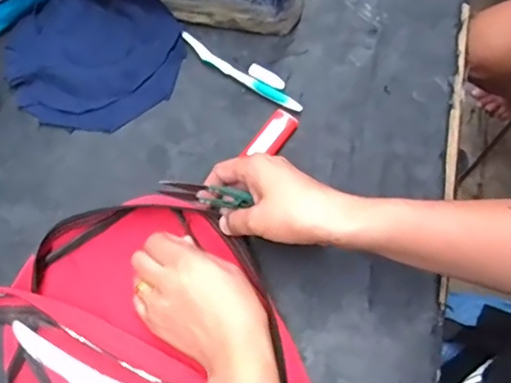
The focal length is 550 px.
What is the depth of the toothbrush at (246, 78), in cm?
52.4
